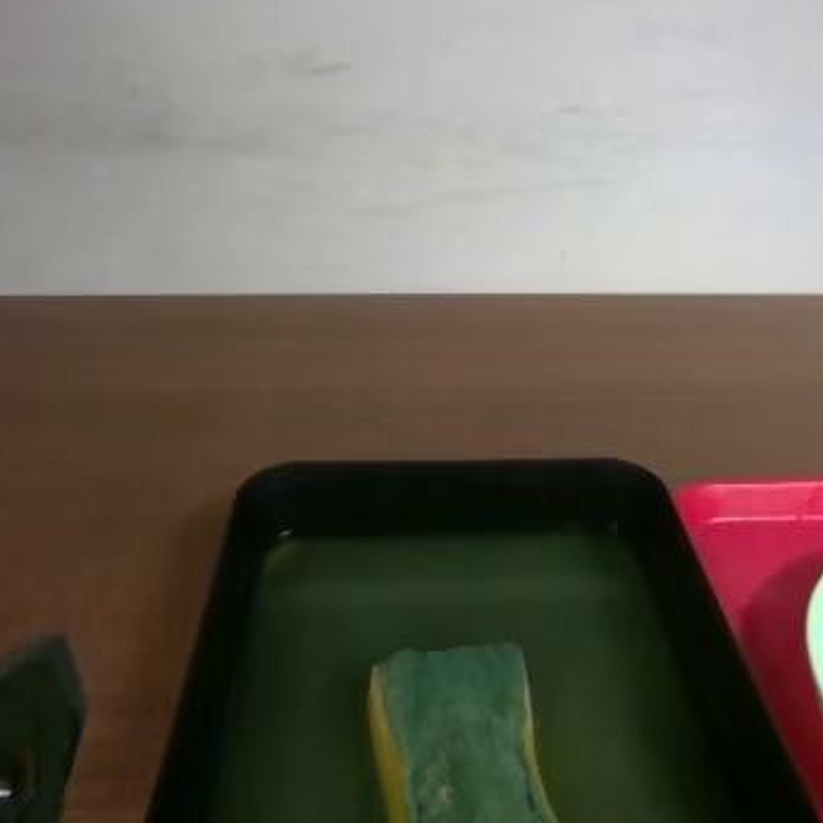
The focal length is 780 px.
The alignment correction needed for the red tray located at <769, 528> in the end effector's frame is 150 mm right and 156 mm down.
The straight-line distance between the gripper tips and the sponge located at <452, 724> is 171 mm.
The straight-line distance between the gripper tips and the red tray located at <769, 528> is 327 mm.
